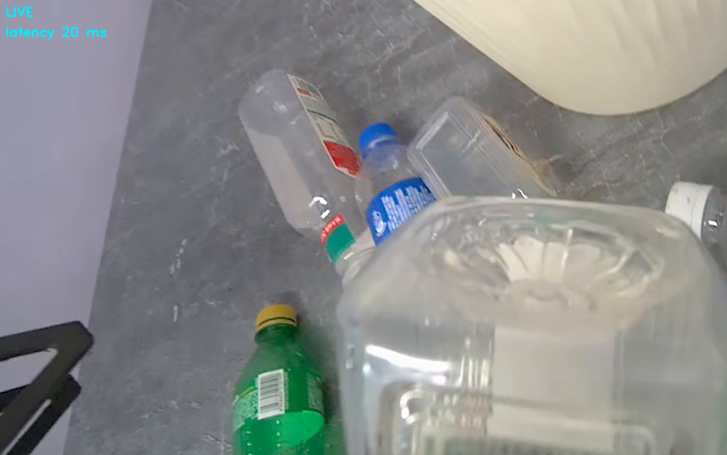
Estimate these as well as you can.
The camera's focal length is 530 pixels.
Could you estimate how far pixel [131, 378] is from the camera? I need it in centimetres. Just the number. 65.4
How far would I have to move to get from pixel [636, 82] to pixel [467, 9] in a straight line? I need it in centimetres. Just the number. 11.9
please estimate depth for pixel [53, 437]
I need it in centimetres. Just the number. 71.0
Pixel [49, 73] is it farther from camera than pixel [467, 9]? Yes.
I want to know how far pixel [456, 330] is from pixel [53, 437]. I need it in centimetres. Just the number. 74.5
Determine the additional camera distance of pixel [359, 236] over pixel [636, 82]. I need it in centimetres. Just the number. 13.6
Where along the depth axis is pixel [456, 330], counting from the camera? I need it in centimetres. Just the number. 6.5
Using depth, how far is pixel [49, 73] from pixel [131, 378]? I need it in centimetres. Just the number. 37.7
